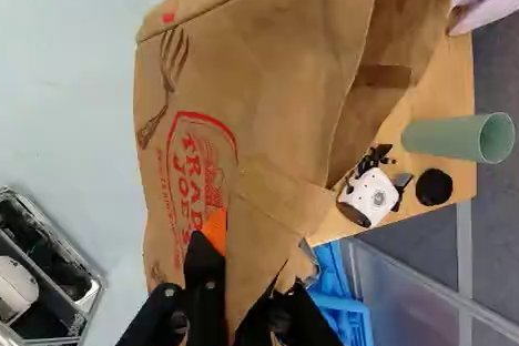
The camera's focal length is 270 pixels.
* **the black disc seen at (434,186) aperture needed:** 8.8 cm.
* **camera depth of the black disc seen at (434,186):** 62.8 cm.
